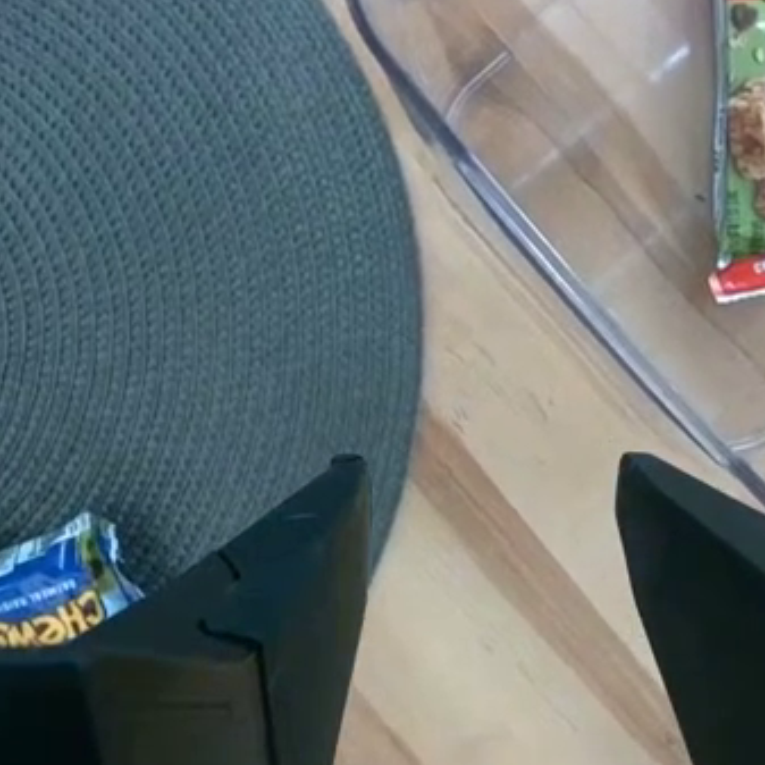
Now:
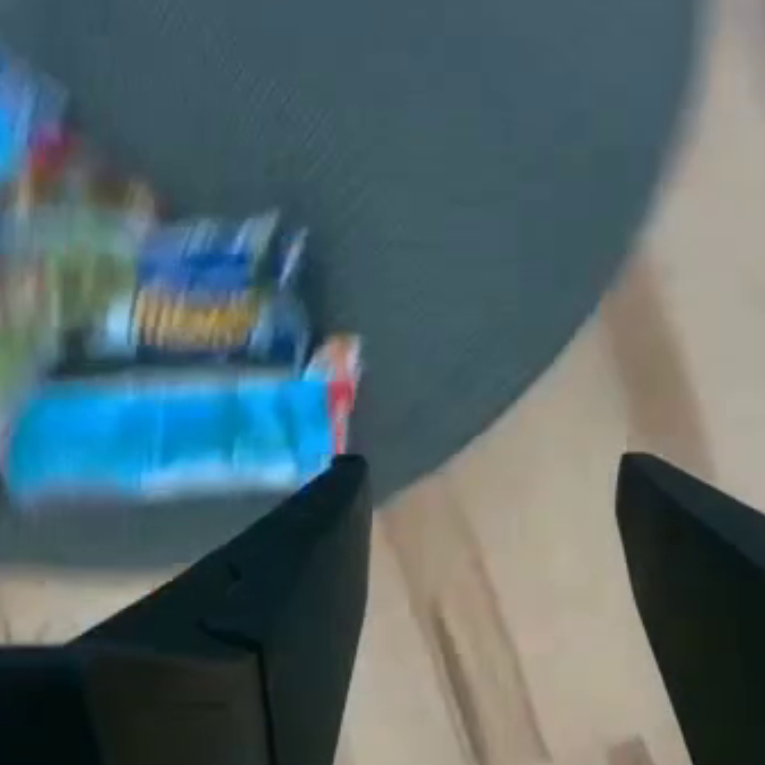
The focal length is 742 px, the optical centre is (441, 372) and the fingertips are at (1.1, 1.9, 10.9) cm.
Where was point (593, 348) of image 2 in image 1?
[421, 517]
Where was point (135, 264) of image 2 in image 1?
out of view
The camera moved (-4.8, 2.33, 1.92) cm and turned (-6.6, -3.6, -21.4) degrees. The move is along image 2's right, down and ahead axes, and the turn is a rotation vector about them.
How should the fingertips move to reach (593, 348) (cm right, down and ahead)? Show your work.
Match in image 1: (421, 517)
Lens distortion: small
Without the rotation = (421, 517) rotated by (6.6, 3.6, 21.4) degrees = (432, 423)
Parallax in x = 432 − 593 = -161 px
Pixels from centre = 432 − 441 = -9 px
Depth = (focal length × move right − pixels from centre × move ahead) / parallax = (742 × (-4.8) − (-9) × 1.92) / (-161) = (-3561.6 − (-17.28)) / (-161) = -3544.32 / (-161) = 22.0 cm
Right of the camera = (x − centre x) × depth / focal length = (593 − 441) × 22.0 / 742 = 4.5 cm
Down from the camera = (y − centre y) × depth / focal length = (348 − 372) × 22.0 / 742 = -0.7 cm
Offset = (right, down, depth) − fingertips = (4.5, -0.7, 22.0) − (1.1, 1.9, 10.9) = (3.4, -2.6, 11.1) cm
If I closed now, would that point be between the fingertips? no
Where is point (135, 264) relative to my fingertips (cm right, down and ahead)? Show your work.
Match in image 1: out of view, so can't triangulate
Depth ≈ 20.5 cm
Right of the camera = (x − centre x) × depth / focal length = (135 − 441) × 20.5 / 742 = -8.5 cm
Down from the camera = (y − centre y) × depth / focal length = (264 − 372) × 20.5 / 742 = -3.0 cm
Offset = (right, down, depth) − fingertips = (-8.5, -3.0, 20.5) − (1.1, 1.9, 10.9) = (-9.6, -4.9, 9.6) cm
If I closed now, would that point be between the fingertips? no
